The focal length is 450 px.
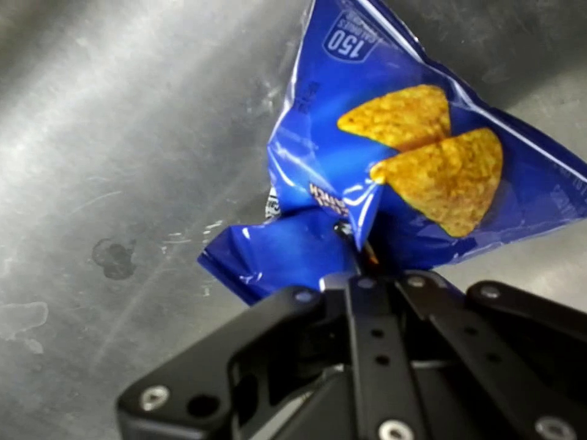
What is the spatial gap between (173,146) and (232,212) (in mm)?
42

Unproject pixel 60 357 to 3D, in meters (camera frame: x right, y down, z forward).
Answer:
(-0.129, 0.076, 0.245)

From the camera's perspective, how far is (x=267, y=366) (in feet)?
0.35

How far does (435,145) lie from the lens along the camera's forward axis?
0.13 meters

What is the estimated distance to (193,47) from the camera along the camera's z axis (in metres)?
0.18

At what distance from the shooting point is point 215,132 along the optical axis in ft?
0.64

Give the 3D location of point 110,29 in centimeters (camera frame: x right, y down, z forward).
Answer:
(-7.0, -7.3, 17.0)

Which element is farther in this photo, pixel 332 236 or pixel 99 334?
pixel 99 334

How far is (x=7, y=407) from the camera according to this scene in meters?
0.25

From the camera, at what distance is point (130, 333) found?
243mm

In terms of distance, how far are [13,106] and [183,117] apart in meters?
0.07

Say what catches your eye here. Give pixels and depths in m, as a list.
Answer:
- crumpled blue chip bag [330, 140]: 0.141 m

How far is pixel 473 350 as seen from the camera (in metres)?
0.09

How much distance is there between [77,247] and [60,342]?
6.3 cm

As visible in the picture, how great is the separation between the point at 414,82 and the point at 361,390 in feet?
0.31

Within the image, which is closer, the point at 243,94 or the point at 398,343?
the point at 398,343

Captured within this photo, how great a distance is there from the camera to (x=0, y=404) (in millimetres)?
250

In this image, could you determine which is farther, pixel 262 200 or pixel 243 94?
pixel 262 200
